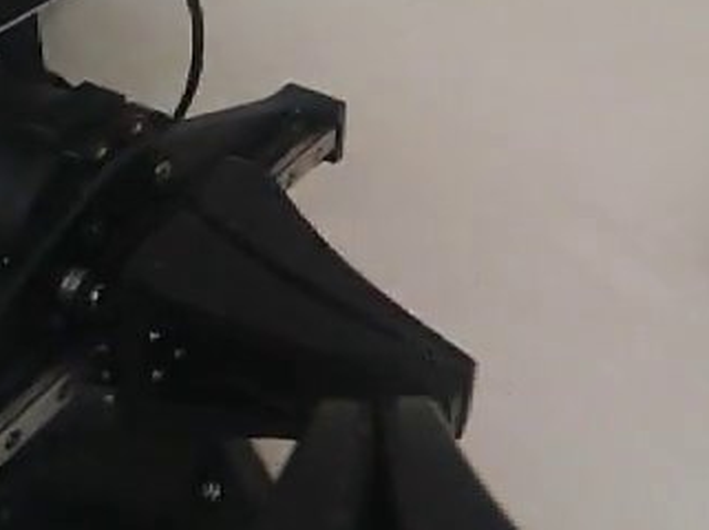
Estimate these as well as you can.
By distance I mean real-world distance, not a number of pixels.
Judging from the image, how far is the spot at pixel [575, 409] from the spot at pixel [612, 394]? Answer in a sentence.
The estimated distance from the spot at pixel [612, 394] to the spot at pixel [575, 409] is 1.8 cm.
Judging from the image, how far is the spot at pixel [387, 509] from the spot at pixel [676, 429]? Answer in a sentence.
The estimated distance from the spot at pixel [676, 429] to the spot at pixel [387, 509] is 32.5 cm.
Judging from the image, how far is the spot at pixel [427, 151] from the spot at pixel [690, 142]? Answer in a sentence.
The estimated distance from the spot at pixel [690, 142] to the spot at pixel [427, 151] is 16.3 cm.
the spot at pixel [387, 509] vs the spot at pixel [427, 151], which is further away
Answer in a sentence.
Ranking the spot at pixel [387, 509] and the spot at pixel [427, 151] by depth, the farther comes out as the spot at pixel [427, 151].
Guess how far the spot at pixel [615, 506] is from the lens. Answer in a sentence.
Seen from the camera, the spot at pixel [615, 506] lies at a depth of 40.6 cm.
